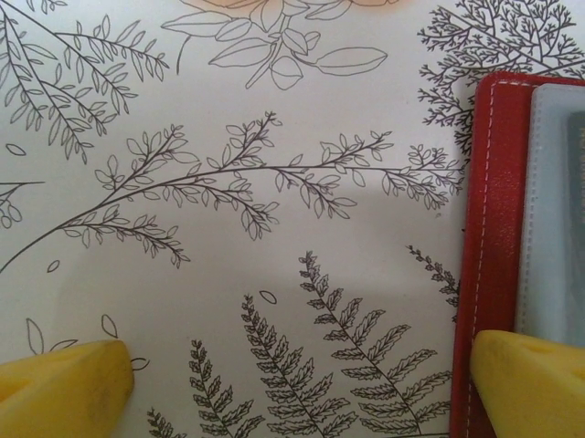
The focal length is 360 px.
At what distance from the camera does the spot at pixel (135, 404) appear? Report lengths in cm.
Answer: Close to 9.3 centimeters.
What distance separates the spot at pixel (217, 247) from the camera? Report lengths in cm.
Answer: Its depth is about 9.6 centimeters.
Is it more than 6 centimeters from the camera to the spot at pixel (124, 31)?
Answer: Yes
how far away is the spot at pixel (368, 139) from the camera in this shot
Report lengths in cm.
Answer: 10.0 centimeters.
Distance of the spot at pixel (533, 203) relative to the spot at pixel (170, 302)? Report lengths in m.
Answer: Around 0.101 meters, point to point.
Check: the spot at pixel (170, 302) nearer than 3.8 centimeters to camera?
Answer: No
